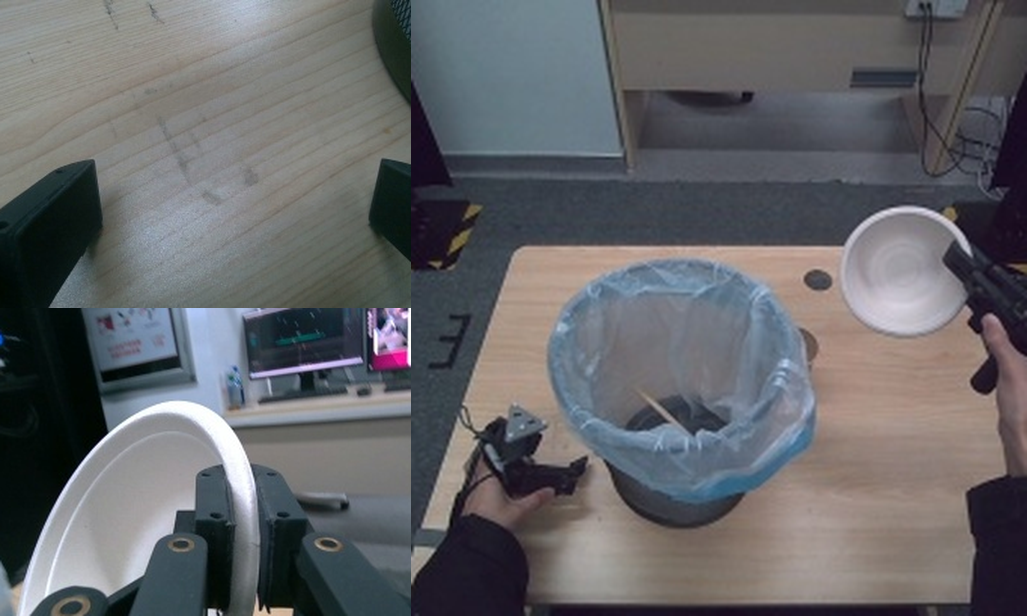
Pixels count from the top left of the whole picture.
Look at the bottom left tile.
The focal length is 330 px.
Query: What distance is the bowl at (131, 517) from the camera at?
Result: 0.213 m
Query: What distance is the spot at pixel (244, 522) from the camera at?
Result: 0.089 m
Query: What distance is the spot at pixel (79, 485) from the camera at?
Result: 0.210 m
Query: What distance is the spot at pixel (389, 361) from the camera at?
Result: 1.481 m
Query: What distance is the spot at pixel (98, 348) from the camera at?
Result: 1.709 m
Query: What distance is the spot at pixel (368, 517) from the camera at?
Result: 1.843 m
